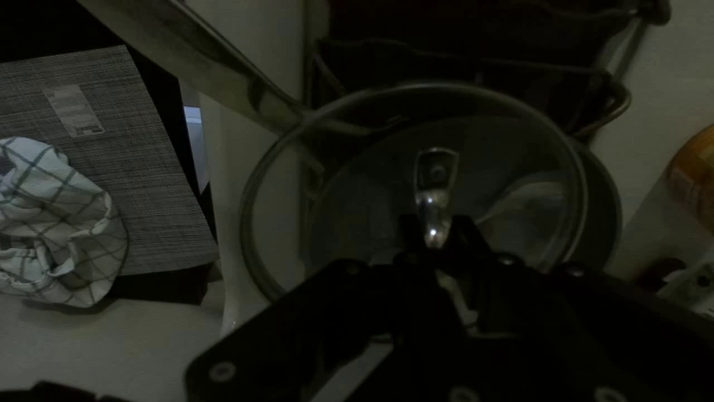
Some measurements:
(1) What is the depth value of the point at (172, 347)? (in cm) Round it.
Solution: Around 65 centimeters.
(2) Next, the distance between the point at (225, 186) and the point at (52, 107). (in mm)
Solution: It's about 308 millimeters.
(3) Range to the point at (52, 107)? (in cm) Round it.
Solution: 48 centimeters or so.
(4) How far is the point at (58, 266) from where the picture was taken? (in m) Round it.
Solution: 0.58 meters.
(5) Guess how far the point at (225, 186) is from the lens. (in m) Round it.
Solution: Its depth is about 0.33 meters.
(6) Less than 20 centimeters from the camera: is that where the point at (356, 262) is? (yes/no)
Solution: Yes
